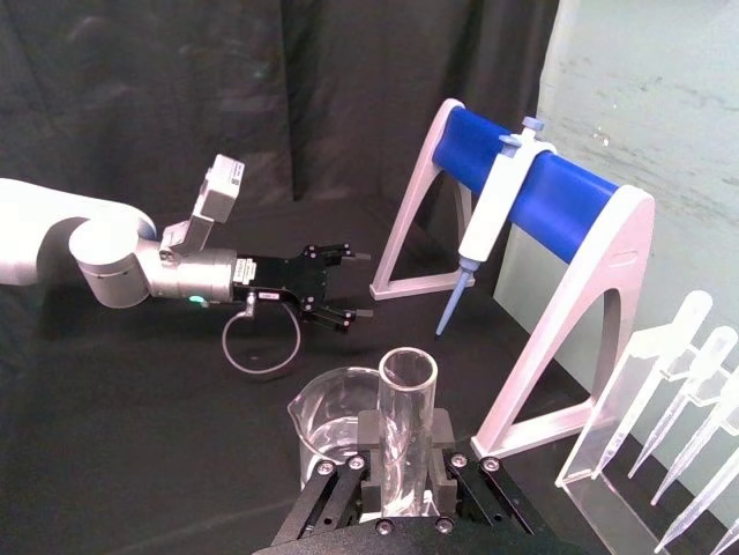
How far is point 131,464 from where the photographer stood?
1.365 feet

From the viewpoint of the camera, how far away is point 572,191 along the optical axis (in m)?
0.372

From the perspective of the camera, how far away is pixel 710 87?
0.613 metres

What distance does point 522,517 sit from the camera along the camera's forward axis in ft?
0.375

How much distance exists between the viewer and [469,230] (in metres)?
0.435

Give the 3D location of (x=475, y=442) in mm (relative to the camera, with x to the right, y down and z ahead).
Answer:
(106, 163, 452)

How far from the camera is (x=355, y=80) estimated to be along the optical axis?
0.813 metres

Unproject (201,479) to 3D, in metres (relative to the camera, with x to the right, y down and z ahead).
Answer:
(-0.151, 0.181, 0.408)

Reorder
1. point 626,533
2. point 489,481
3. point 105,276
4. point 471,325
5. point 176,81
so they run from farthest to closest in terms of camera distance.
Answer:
point 176,81, point 471,325, point 105,276, point 626,533, point 489,481

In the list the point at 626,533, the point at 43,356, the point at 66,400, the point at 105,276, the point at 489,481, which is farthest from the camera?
the point at 43,356

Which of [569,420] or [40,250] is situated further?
[569,420]

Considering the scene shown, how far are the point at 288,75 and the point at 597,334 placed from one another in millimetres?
748

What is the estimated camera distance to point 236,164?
0.376 meters

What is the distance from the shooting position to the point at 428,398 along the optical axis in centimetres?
12.8

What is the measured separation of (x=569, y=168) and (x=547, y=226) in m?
0.051

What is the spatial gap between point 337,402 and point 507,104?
2.313 ft

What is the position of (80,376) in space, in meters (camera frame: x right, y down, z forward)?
(-0.317, 0.108, 0.495)

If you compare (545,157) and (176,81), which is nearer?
(545,157)

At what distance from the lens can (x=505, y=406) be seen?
416 mm

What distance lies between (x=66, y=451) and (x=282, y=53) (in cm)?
64.1

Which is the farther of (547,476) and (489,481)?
(547,476)

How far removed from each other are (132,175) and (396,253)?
0.498 metres

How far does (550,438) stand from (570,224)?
0.749ft
